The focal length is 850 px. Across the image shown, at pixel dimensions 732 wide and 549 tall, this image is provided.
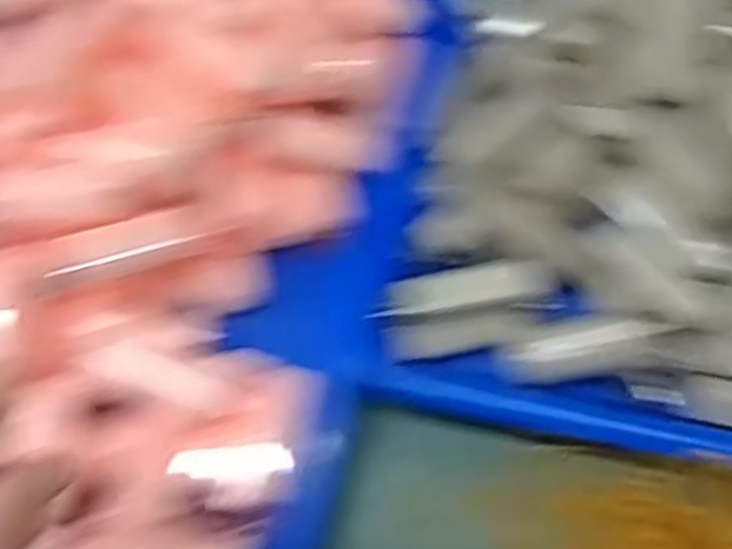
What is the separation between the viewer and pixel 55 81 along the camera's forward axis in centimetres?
37.5

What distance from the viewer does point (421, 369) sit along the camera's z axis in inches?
13.65

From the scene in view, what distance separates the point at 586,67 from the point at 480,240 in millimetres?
89

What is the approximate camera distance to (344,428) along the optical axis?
1.125 feet

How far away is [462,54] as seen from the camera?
37.7cm

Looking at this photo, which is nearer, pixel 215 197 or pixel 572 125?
pixel 572 125

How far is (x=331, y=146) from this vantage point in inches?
14.88

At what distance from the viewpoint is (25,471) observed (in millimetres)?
227

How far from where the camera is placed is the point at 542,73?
0.363 m

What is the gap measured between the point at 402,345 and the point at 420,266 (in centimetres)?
3.2

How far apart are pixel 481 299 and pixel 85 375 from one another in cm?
15.5

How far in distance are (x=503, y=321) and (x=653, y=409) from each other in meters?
0.066

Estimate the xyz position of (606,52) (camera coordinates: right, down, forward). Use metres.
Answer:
(0.103, -0.095, 0.348)

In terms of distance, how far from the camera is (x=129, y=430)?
13.50 inches

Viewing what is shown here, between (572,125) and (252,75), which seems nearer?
(572,125)

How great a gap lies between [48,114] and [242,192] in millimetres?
86

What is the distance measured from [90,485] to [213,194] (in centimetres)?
12.0

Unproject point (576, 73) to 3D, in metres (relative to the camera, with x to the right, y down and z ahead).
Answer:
(0.092, -0.087, 0.355)

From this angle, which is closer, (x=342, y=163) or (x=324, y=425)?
(x=324, y=425)

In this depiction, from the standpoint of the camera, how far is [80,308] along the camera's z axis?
353 mm

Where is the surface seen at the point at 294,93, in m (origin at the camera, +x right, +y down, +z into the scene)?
(-0.031, -0.080, 0.371)
